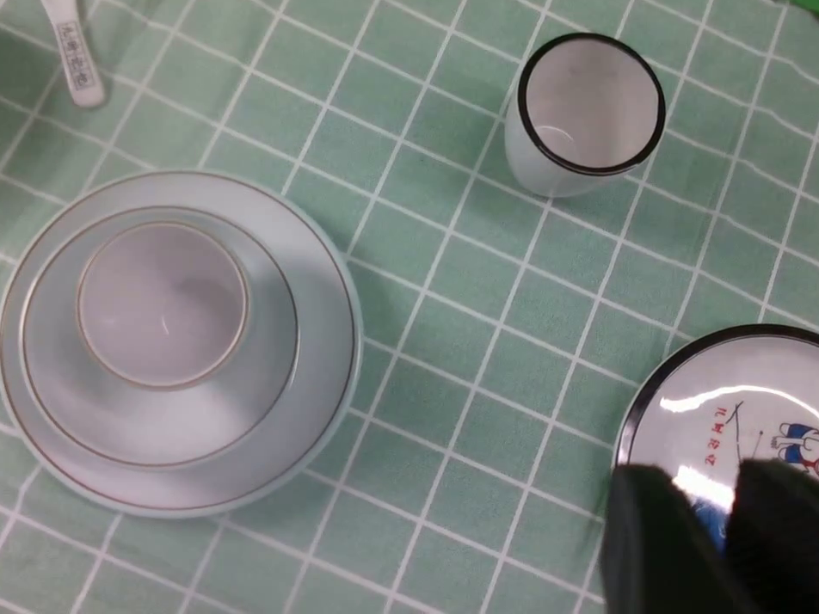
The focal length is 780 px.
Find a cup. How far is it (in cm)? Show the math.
Location: (588, 105)
Edges: (505, 147), (654, 73)
Span in pixels = sqrt((654 - 505)**2 + (147 - 73)**2) = 166 px
Physical span ~ 8.4 cm
Depth = focal length * physical span / span in pixels = 780 * 8.4 / 166 = 39.5 cm
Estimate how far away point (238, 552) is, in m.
0.405
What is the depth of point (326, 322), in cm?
41.8
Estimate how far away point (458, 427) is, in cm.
43.3
